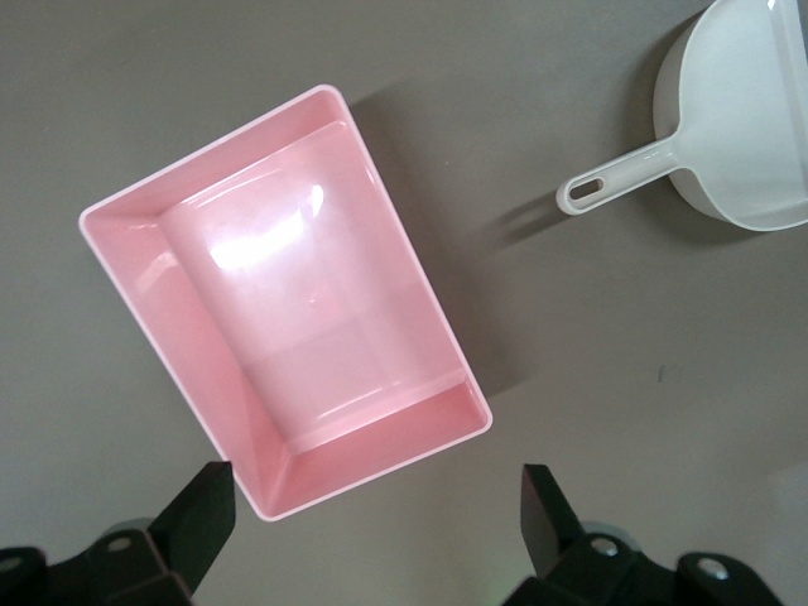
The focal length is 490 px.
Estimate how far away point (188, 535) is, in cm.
12.1
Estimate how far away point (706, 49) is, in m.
0.460
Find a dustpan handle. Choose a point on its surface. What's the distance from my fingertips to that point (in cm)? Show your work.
Where the fingertips would meet: at (377, 493), depth ≈ 16.4 cm
Dustpan handle: at (649, 163), depth ≈ 41.6 cm
Ahead = object depth - fingertip depth = 41.6 - 16.4 = 25.2 cm
Right of the fingertips ≈ 21.7 cm
Down from the fingertips ≈ -18.6 cm
Distance = √(ahead² + right² + down²) = √(25.2² + 21.7² + (-18.6)²) = 38.1 cm
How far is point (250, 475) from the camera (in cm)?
46.9
